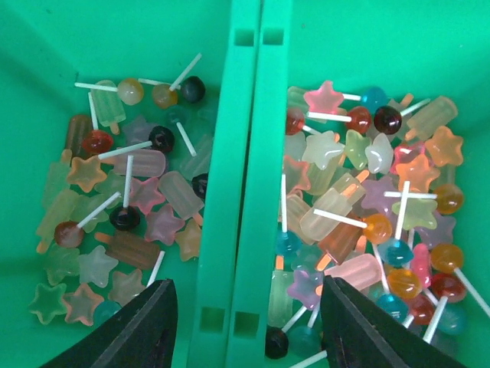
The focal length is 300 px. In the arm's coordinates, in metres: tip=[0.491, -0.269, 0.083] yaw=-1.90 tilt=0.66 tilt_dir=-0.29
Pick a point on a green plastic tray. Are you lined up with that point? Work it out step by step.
Green plastic tray: at (424, 49)
Where the gripper would land if lowered vertically: (250, 296)
Offset right in the picture ≈ 0.078 m
Offset up in the picture ≈ 0.101 m
Picture right, in the arm's axes = (cos(yaw), sin(yaw)) = (cos(-1.90), sin(-1.90)) = (-0.323, -0.946)
Picture up, in the arm's axes = (-sin(yaw), cos(yaw)) = (0.946, -0.323)
Move = offset right * picture right + offset up * picture up = 0.078 * (-0.323, -0.946) + 0.101 * (0.946, -0.323) = (0.070, -0.106) m
Goal = tip + move = (0.491, -0.269) + (0.070, -0.106) = (0.561, -0.375) m
Length of the move = sqrt(0.070^2 + (-0.106)^2) = 0.127 m
Lined up (within 0.02 m)? 0.127 >= 0.02, so no
